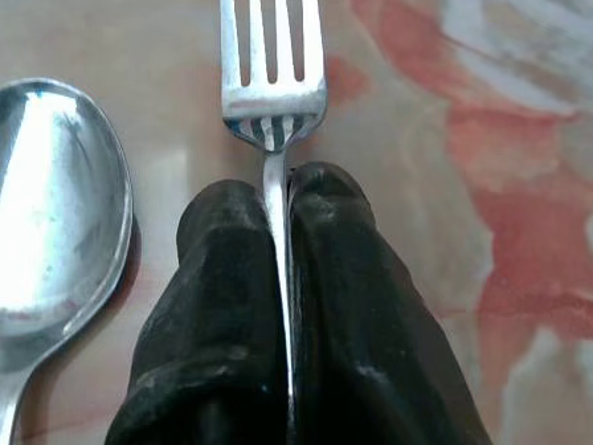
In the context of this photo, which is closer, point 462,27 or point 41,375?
point 41,375

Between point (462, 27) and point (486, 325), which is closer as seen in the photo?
point (486, 325)

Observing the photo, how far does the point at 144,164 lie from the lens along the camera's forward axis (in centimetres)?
12.2

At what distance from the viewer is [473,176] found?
0.462ft

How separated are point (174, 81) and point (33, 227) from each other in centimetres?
5.7

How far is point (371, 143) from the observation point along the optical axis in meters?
0.141

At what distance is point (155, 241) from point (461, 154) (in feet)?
0.270

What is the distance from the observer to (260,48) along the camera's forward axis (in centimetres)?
12.4

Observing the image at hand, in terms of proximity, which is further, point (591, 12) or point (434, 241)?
point (591, 12)

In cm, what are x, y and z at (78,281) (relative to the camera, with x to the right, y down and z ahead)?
(-4.2, 1.1, 10.1)

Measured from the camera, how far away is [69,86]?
0.122m

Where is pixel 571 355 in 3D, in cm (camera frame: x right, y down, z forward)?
(5.7, 2.8, 11.6)

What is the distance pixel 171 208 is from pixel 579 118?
0.382 feet

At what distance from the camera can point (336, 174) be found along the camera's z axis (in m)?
0.108

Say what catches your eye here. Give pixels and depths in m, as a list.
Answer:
- fork (274, 99): 0.118 m

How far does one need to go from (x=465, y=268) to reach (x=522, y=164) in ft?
0.125

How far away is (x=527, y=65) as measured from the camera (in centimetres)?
16.7

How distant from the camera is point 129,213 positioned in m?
0.107
